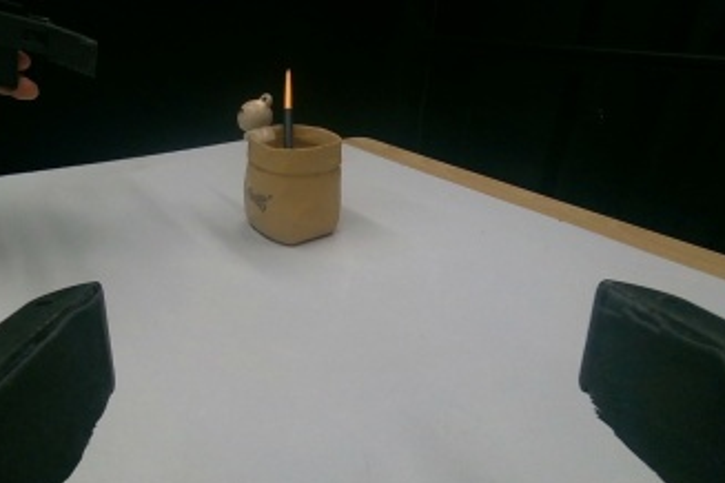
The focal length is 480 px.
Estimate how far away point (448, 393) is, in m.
0.240
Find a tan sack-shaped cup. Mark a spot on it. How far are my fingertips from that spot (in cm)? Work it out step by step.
Where the fingertips would meet: at (338, 293), depth ≈ 11.2 cm
Tan sack-shaped cup: at (293, 173), depth ≈ 35.4 cm
Ahead = object depth − fingertip depth = 35.4 − 11.2 = 24.2 cm
Right of the fingertips ≈ -1.4 cm
Down from the fingertips ≈ -7.4 cm
Total distance = √(ahead² + right² + down²) = √(24.2² + (-1.4)² + (-7.4)²) = 25.3 cm
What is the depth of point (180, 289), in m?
0.323
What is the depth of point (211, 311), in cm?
30.1
